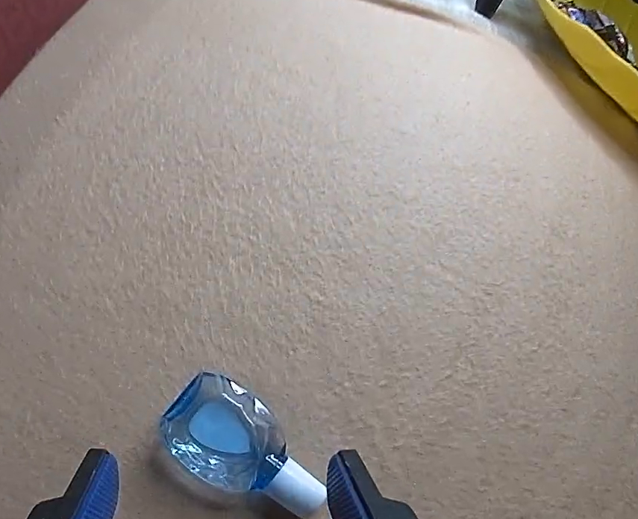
Which is nearer to the camera, would you say: the spot at (x=215, y=443) or the spot at (x=398, y=449)?
=> The spot at (x=215, y=443).
How far does the spot at (x=507, y=287) lie from the point of view of this shot?
=> 18.9 centimetres.
Say the depth of the spot at (x=226, y=185).
=> 19.1 centimetres.
For this image, determine the depth of the spot at (x=349, y=176).
=> 20.3 centimetres.
Please report the distance between the lens and the spot at (x=380, y=196).
=> 20.0 centimetres.
